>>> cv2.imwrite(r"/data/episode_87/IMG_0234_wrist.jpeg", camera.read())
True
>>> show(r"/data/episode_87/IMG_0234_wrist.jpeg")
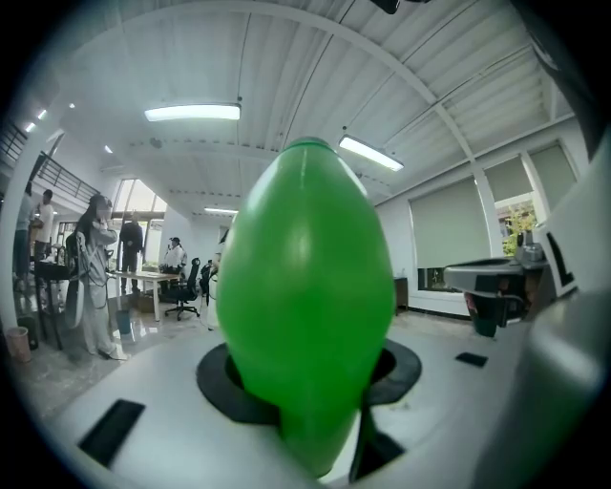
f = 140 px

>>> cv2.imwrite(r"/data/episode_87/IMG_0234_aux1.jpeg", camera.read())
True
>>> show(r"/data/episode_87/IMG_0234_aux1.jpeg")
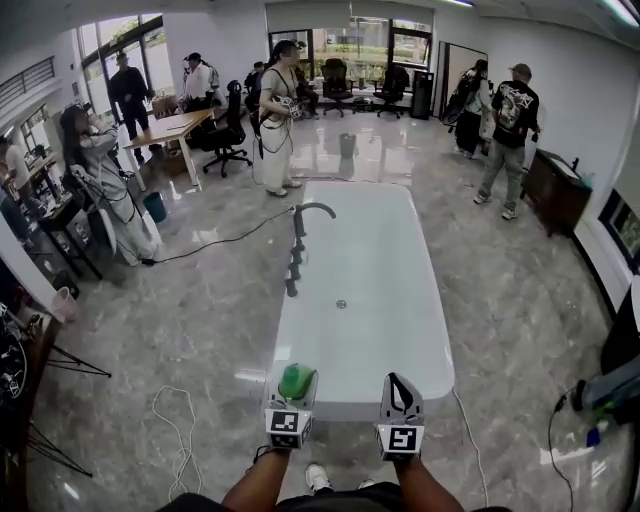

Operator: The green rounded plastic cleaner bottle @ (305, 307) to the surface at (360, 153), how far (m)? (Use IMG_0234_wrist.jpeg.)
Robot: 2.45 metres
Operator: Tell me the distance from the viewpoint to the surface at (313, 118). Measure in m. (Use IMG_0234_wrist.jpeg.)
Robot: 1.66 metres
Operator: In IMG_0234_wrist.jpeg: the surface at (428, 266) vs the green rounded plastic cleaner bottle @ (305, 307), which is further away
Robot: the surface at (428, 266)
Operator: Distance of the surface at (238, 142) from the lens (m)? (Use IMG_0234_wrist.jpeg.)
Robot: 2.00 metres
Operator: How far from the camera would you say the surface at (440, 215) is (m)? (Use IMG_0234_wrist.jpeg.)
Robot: 2.52 metres
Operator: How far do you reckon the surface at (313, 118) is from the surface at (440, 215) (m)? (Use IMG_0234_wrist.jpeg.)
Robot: 3.22 metres
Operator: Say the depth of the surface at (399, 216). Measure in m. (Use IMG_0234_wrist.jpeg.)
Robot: 3.49 metres
